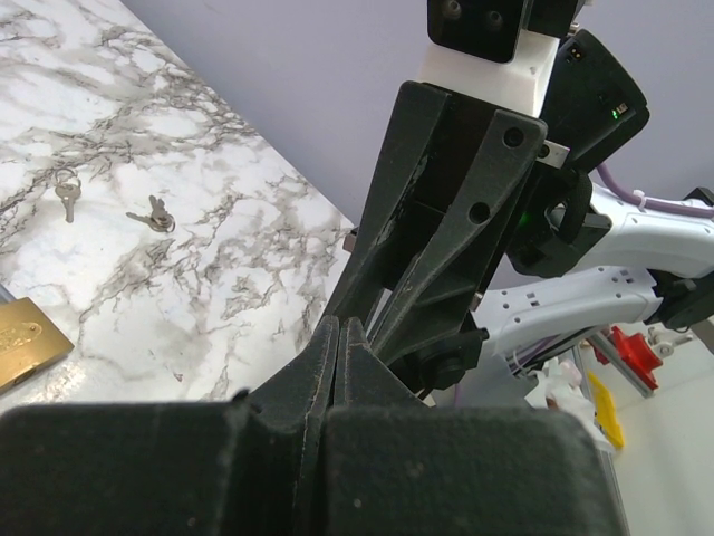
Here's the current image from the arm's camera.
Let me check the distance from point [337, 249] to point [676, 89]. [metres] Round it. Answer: Approx. 0.49 m.
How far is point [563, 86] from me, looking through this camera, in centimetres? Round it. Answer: Approx. 24 cm.
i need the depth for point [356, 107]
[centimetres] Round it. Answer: Approx. 67 cm.
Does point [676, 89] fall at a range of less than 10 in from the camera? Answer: Nope.
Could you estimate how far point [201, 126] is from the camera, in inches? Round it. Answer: Approx. 24 in.
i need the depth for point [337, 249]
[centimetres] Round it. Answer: Approx. 65 cm.
